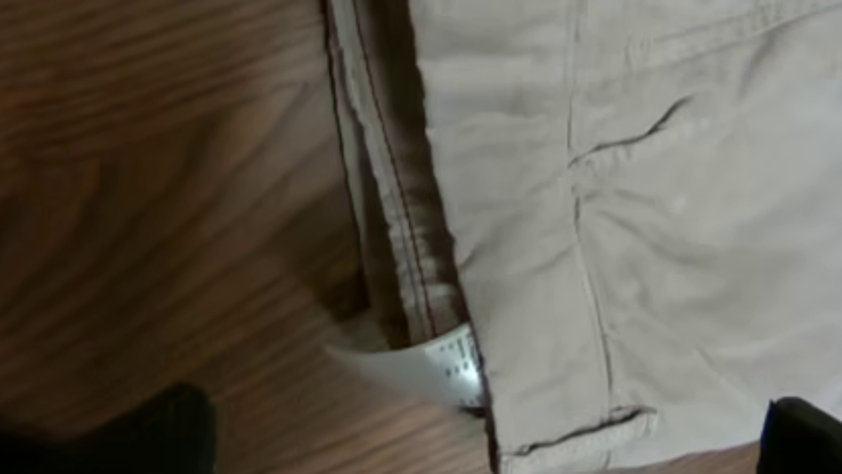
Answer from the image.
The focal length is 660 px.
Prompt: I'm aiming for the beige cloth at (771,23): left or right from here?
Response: right

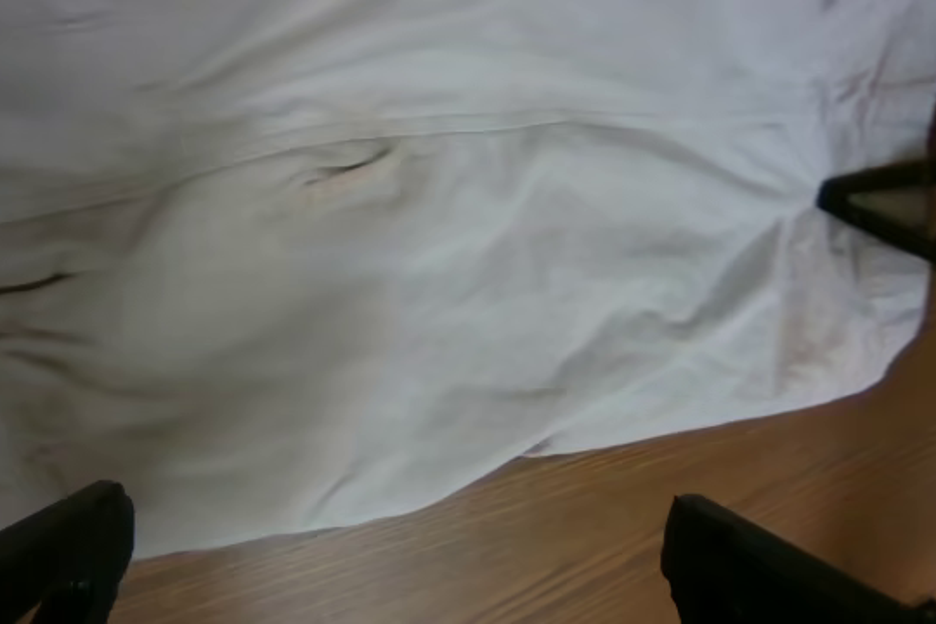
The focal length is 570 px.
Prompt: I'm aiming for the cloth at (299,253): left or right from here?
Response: left

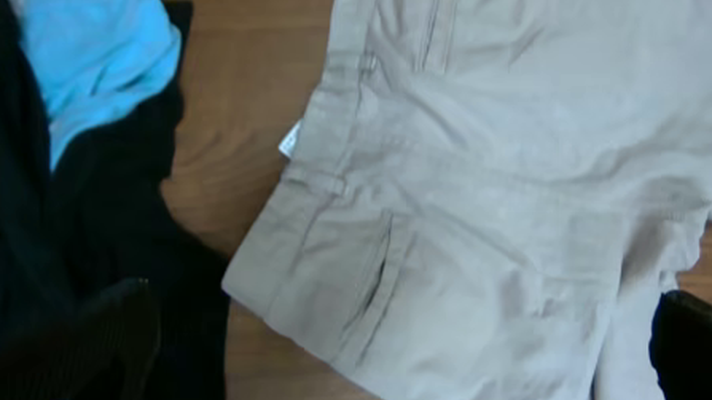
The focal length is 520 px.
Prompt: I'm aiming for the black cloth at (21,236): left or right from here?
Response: left

